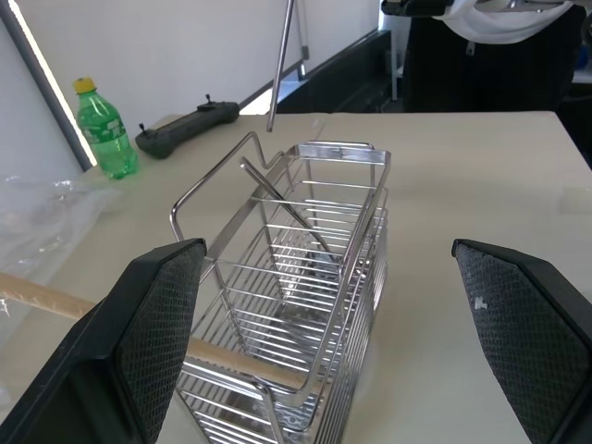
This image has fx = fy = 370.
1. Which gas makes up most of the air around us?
Nitrogen
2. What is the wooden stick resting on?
It is resting across the wire basket.
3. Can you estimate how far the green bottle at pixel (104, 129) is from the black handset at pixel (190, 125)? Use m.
It comes to 0.172 m.
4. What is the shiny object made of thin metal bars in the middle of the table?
It is a metal wire basket.
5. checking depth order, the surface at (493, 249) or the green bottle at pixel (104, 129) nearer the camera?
I'd say the surface at (493, 249).
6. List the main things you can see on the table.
A wire basket, a wooden stick, a green bottle, a black handheld device and clear plastic
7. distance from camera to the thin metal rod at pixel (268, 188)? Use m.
That's 0.256 m.
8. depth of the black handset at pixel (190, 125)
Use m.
0.719 m, roughly.
